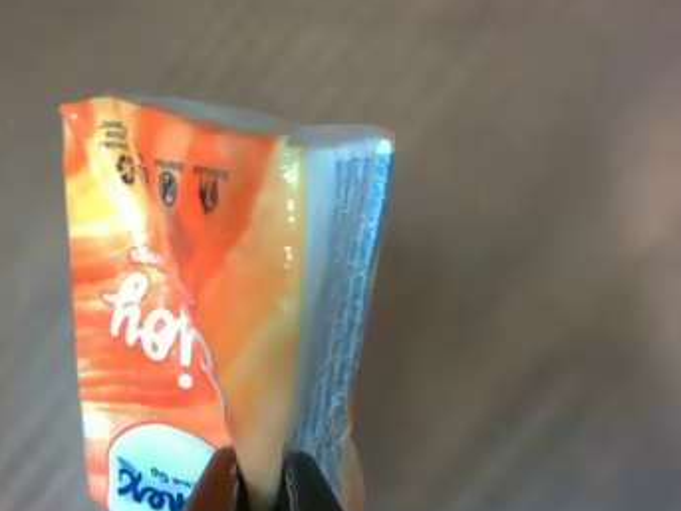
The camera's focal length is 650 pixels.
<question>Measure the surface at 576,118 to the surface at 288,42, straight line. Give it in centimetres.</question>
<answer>8.6 cm or so.</answer>
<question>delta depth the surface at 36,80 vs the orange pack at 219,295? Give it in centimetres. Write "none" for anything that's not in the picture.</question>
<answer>Around 11.4 cm, I think.</answer>
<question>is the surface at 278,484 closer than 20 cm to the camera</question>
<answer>yes</answer>
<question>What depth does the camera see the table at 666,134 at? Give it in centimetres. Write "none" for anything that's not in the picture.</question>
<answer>It's about 19.0 cm away.</answer>
